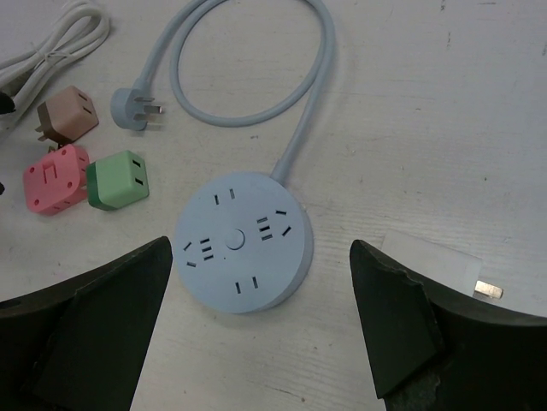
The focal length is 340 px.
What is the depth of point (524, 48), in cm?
23.8
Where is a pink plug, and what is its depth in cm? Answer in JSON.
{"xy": [54, 181], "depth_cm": 31.5}
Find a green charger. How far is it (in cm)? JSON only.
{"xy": [116, 177], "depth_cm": 28.1}
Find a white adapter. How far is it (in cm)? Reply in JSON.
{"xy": [244, 237], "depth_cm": 23.3}
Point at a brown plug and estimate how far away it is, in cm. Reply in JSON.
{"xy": [67, 115], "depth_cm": 31.6}
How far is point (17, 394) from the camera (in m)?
0.065
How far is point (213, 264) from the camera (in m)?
0.237
